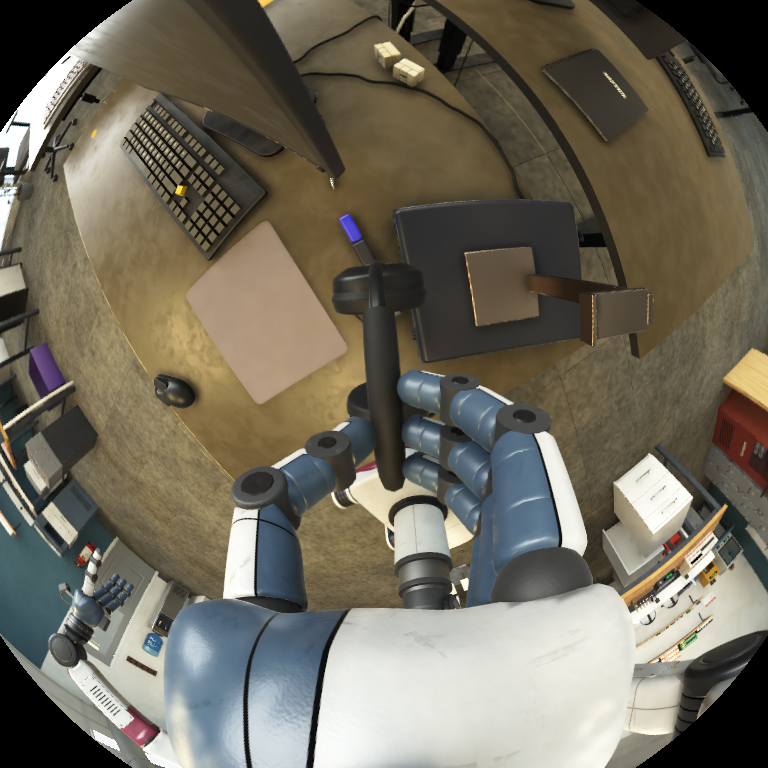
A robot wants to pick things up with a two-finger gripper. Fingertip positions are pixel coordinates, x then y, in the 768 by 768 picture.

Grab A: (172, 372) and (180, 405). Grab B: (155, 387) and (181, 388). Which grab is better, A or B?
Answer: A

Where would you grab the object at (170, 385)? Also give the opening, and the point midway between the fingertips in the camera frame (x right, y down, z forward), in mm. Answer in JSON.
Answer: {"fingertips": [[181, 371], [184, 410]], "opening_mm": 90, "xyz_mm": [-404, 15, 454]}

